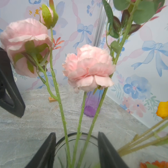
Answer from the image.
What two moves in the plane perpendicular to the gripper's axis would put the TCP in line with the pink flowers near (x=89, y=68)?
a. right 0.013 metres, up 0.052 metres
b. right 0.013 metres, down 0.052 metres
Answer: a. right 0.013 metres, up 0.052 metres
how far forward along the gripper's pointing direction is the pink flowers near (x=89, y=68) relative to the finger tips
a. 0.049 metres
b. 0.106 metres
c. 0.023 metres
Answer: a. 0.049 metres
